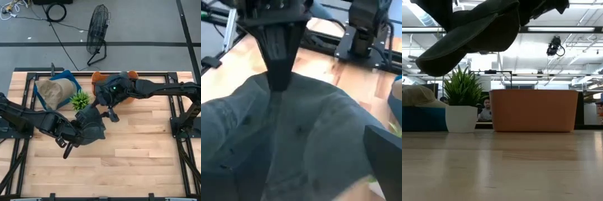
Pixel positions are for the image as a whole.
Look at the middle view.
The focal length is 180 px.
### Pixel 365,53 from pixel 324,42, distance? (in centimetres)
12.8 centimetres.

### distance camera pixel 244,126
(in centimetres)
15.1 centimetres.

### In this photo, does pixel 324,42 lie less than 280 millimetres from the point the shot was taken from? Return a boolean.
False

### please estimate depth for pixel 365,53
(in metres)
0.487 metres.

